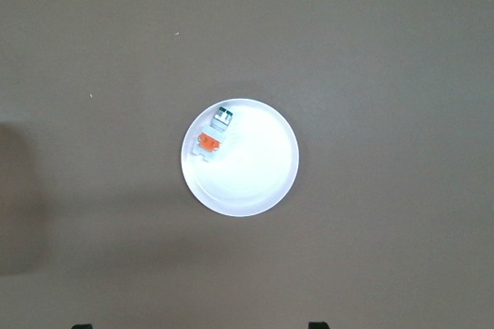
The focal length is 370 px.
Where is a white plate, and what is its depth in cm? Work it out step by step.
Position in the image: (251, 173)
Edge pixels: (198, 199), (281, 116)
Apparent span = sqrt((281 - 198)^2 + (199 - 116)^2) = 117 px
Physical span ≈ 18.4 cm
Distance = focal length * physical span / apparent span = 370 * 18.4 / 117 = 58.2 cm
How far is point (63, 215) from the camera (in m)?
0.608
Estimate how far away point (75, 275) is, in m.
0.621
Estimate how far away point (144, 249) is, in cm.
61.2
